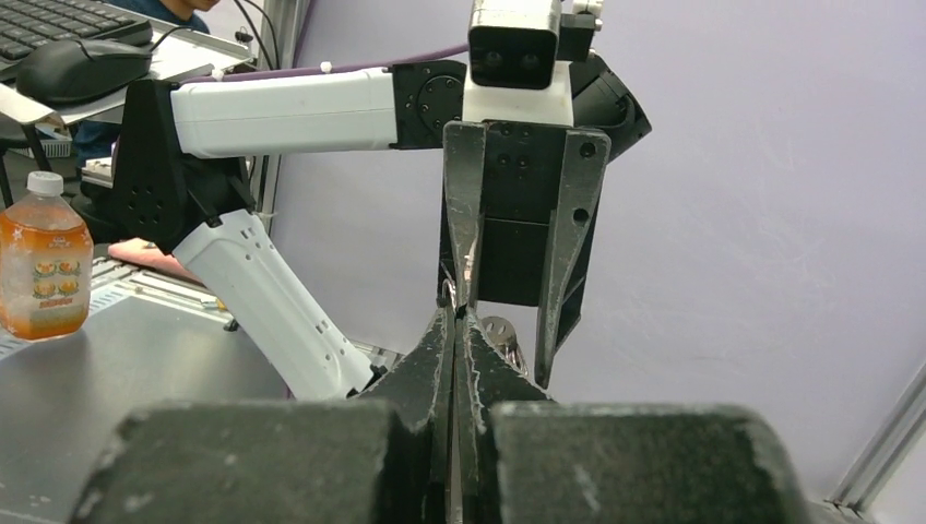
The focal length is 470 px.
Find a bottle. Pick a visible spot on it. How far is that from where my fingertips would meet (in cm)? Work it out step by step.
Where the fingertips would meet: pixel (455, 316), depth: about 15.0 cm
Bottle: pixel (46, 242), depth: about 53.0 cm
Ahead = object depth - fingertip depth = 53.0 - 15.0 = 38.0 cm
Right of the fingertips: about -46.8 cm
Down from the fingertips: about -4.0 cm
Distance = sqrt(ahead^2 + right^2 + down^2) = sqrt(38.0^2 + (-46.8)^2 + (-4.0)^2) = 60.4 cm
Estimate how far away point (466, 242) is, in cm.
22.3
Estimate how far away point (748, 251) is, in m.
0.666
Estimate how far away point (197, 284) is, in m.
0.801
